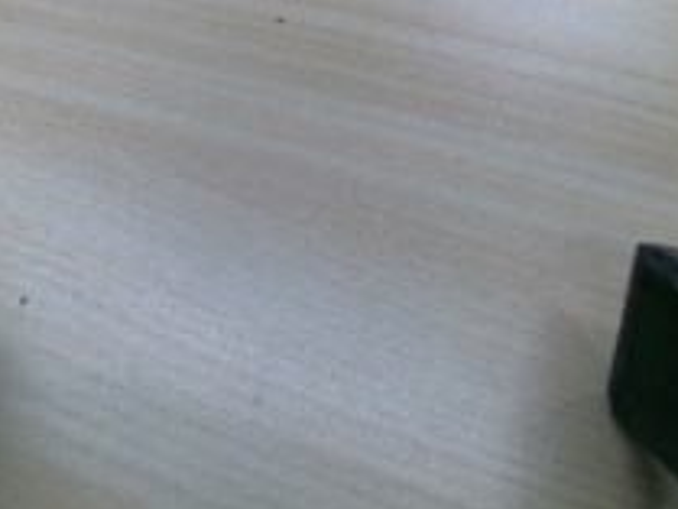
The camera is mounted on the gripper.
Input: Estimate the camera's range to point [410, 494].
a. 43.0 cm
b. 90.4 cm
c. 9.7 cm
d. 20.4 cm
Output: c
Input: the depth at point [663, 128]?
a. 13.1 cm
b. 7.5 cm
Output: a
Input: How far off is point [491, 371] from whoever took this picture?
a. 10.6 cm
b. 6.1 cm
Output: a
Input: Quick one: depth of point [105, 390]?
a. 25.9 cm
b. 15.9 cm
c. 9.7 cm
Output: c
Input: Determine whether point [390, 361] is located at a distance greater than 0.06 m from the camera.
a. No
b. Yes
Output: b
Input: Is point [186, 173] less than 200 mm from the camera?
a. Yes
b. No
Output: a
